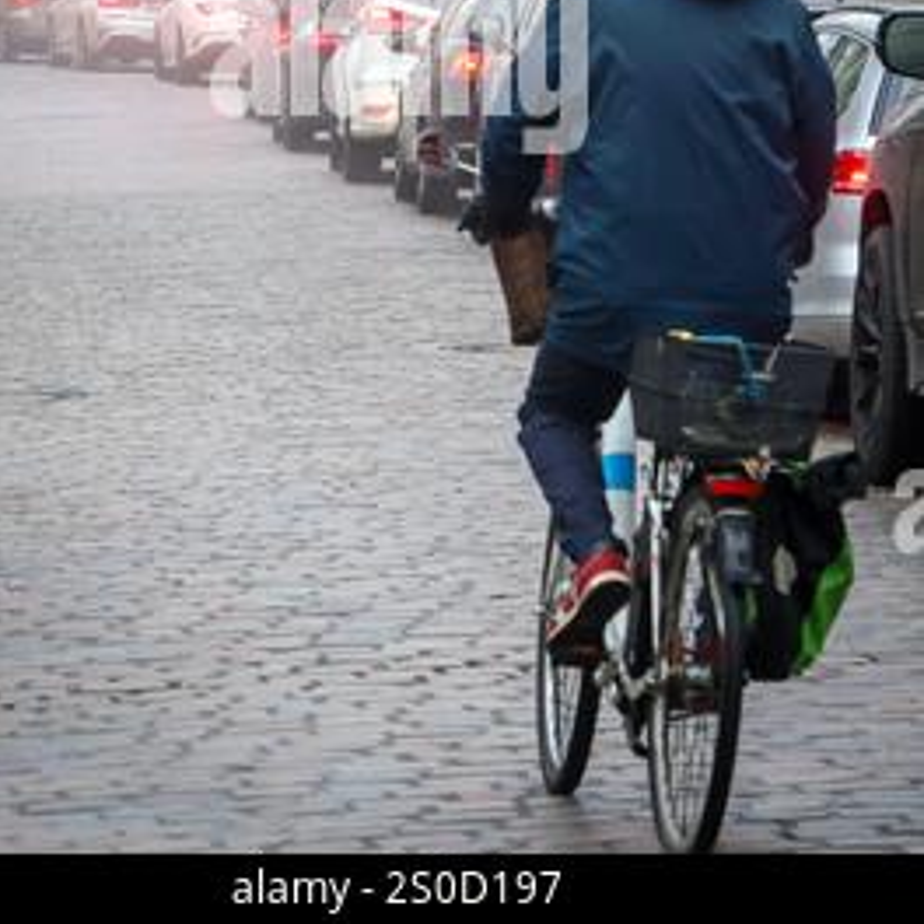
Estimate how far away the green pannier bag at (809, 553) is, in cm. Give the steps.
Edge pixels: (809, 462), (795, 677)
Actual size ≈ 35.7 cm
Size in pixels = √((809 − 795)² + (677 − 462)²) = 215 px
Focal length ≈ 5610 px
Distance from the camera = focal length × actual size / size in pixels = 5610 × 35.7 / 215 = 931.5 cm
